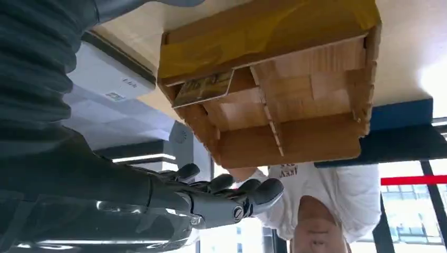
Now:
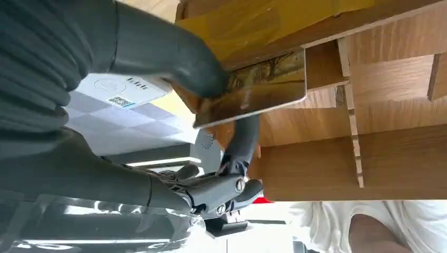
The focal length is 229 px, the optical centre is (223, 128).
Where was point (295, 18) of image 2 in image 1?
[229, 52]
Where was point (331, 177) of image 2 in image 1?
[264, 150]
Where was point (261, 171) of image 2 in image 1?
[219, 148]
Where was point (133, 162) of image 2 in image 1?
hidden
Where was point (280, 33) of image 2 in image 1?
[222, 60]
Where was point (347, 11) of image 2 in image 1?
[253, 52]
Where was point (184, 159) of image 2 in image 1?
[158, 156]
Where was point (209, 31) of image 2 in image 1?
[182, 54]
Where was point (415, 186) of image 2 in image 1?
[311, 153]
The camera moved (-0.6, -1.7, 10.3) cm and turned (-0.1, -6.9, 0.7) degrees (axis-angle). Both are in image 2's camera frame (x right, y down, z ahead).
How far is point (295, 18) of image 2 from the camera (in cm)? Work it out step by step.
In image 1: (229, 52)
Lens distortion: small
With the camera's turn undone = (229, 52) rotated by (0.1, 6.9, -0.7) degrees = (256, 51)
Disparity in x = 256 - 295 = -39 px
Pixels from centre = 256 - 223 = 33 px
Depth = (focal length * move right - pixels from centre * move ahead) / disparity = (229 * (-0.6) - 33 * 10.3) / (-39) = (-137.4 - 339.9) / (-39) = -477.3 / (-39) = 12.2 cm
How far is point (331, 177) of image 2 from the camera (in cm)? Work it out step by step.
In image 1: (264, 150)
Lens distortion: small
With the camera's turn undone = (264, 150) rotated by (0.1, 6.9, -0.7) degrees = (293, 150)
Disparity in x = 293 - 331 = -38 px
Pixels from centre = 293 - 223 = 70 px
Depth = (focal length * move right - pixels from centre * move ahead) / disparity = (229 * (-0.6) - 70 * 10.3) / (-38) = (-137.4 - 721) / (-38) = -858.4 / (-38) = 22.6 cm
